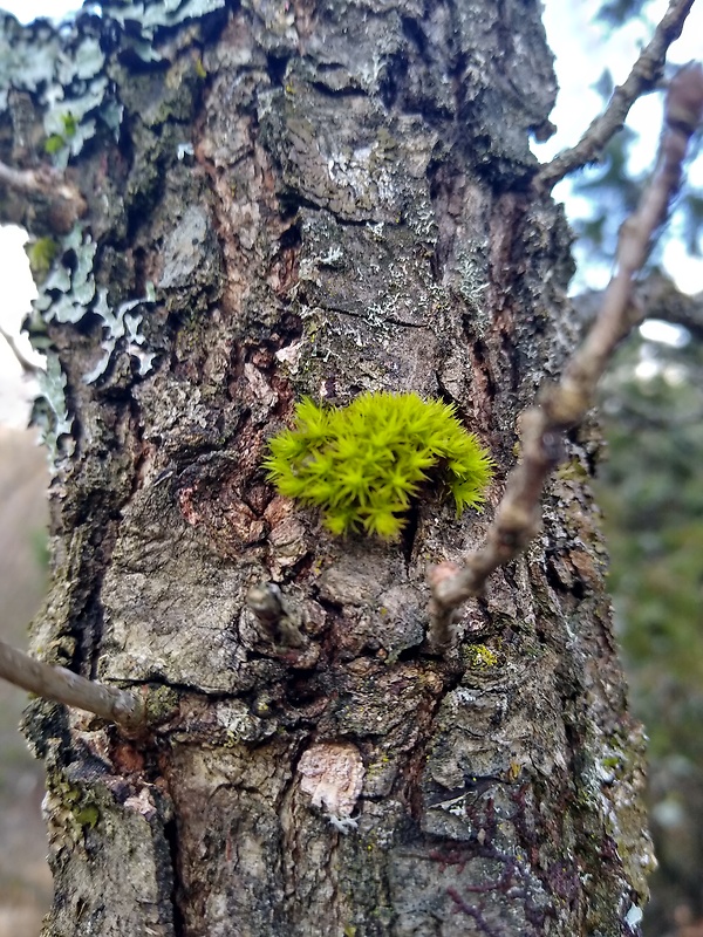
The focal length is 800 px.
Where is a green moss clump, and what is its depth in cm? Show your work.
Position in the image: (376, 460)
Edges: (264, 465), (489, 456)
Size in pixels = sqrt((489 - 264)**2 + (465 - 456)**2) = 225 px
Actual size ~ 3.5 cm
Depth = focal length * actual size / size in pixels = 800 * 3.5 / 225 = 12.4 cm
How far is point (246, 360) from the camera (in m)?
0.139
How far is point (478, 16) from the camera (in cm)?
15.6
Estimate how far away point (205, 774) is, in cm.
12.6
